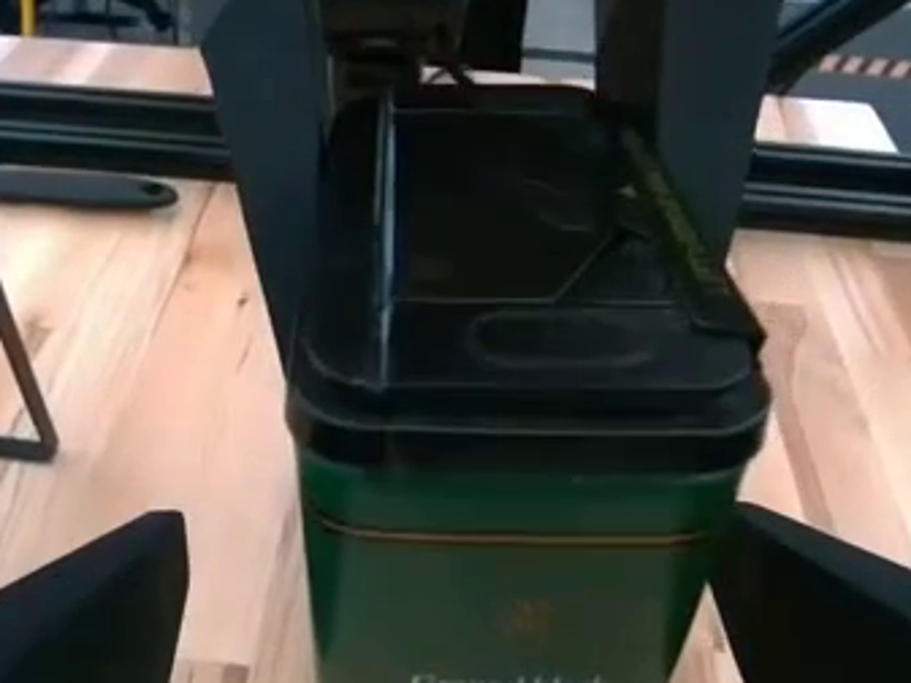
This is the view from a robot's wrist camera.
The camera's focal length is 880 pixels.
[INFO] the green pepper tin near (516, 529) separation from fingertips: 5 centimeters
